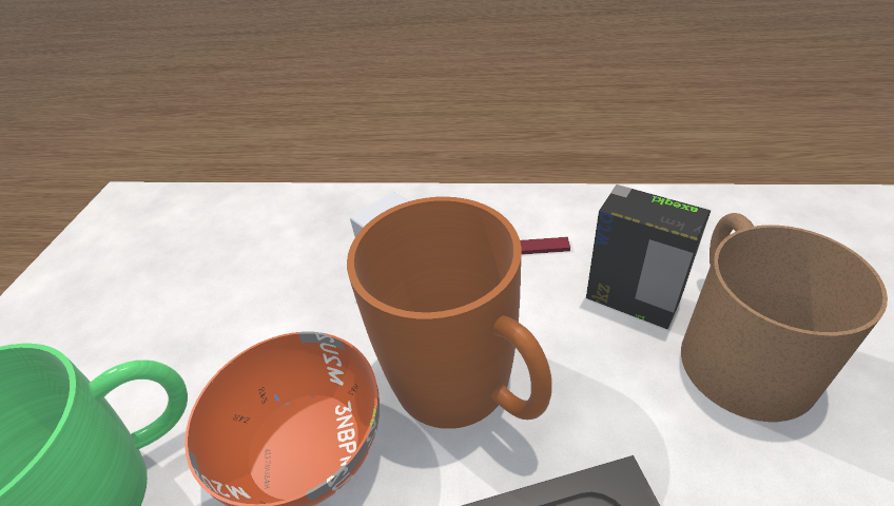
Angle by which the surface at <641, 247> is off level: 90 degrees
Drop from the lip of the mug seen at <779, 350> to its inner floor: 74 mm
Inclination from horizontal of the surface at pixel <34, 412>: 84 degrees
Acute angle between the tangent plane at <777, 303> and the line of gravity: 0 degrees
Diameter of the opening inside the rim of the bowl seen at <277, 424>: 97 mm
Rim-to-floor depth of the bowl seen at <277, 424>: 40 mm
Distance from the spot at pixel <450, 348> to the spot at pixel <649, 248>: 145 mm
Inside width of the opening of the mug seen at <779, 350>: 73 mm
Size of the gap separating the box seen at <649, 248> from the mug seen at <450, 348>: 69 mm
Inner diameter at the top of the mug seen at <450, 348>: 79 mm
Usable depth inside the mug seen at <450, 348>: 107 mm
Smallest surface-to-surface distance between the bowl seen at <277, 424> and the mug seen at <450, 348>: 5 mm
